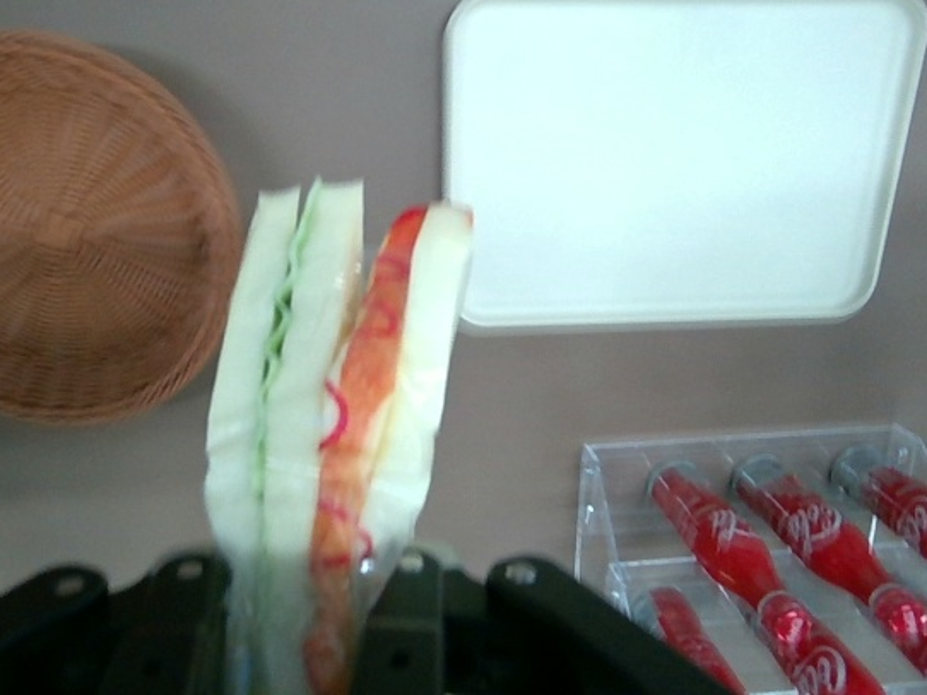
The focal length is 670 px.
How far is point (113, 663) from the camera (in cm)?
8.3
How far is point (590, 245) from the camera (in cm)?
55.5
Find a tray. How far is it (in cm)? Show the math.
Position in the image: (683, 156)
Edge pixels: (442, 158), (902, 158)
Size in the image = 902 - 442 = 460 px
Physical size ≈ 38.5 cm
Distance from the camera = focal length * physical size / size in the image = 670 * 38.5 / 460 = 56.1 cm
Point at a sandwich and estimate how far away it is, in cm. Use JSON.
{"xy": [332, 386], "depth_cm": 13.3}
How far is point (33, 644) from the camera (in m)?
0.096
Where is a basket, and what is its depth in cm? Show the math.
Position in the image: (38, 225)
Edge pixels: (46, 36), (46, 420)
Size in the image = 420 - 36 = 384 px
Physical size ≈ 28.6 cm
Distance from the camera = focal length * physical size / size in the image = 670 * 28.6 / 384 = 49.9 cm
